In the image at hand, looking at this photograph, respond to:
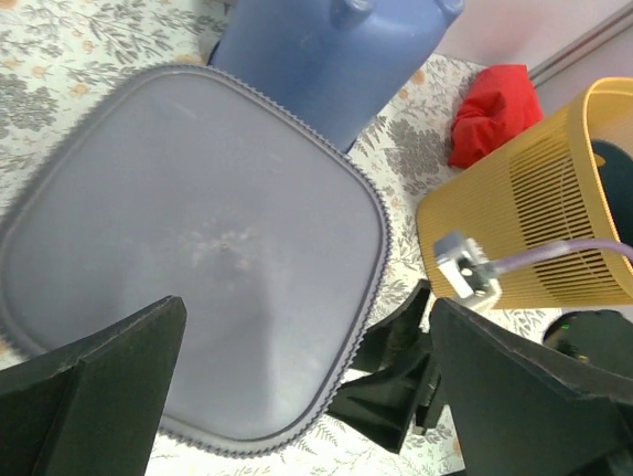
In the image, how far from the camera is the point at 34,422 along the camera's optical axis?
70 millimetres

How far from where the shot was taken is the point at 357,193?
0.965 ft

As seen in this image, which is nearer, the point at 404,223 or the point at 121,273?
the point at 121,273

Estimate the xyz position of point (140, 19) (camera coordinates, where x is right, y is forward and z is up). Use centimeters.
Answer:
(-23.7, 58.2, 29.4)

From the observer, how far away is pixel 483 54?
82.9 centimetres

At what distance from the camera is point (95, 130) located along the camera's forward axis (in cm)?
22.8

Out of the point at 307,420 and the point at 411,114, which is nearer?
the point at 307,420

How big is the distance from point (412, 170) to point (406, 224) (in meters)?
0.098

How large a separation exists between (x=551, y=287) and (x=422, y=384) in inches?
10.45

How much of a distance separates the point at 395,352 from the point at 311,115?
0.278m

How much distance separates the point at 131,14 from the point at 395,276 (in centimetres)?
51.6

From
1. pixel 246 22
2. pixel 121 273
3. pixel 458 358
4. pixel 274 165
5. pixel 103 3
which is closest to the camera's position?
pixel 458 358

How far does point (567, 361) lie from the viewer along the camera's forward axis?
3.51 inches

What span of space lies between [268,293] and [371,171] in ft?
1.527

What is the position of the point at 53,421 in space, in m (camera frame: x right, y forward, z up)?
(-0.047, 0.075, -0.033)

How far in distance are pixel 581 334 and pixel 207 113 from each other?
0.274 meters

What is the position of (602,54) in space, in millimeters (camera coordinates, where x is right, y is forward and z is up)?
(520, 780, 333)

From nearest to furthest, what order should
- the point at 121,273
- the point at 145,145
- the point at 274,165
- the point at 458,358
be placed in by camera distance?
1. the point at 458,358
2. the point at 121,273
3. the point at 145,145
4. the point at 274,165

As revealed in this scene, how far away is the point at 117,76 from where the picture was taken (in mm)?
549

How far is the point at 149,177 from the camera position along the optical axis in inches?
9.20

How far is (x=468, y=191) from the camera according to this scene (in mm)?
577

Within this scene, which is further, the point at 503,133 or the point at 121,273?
the point at 503,133

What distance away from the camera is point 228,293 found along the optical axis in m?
0.236
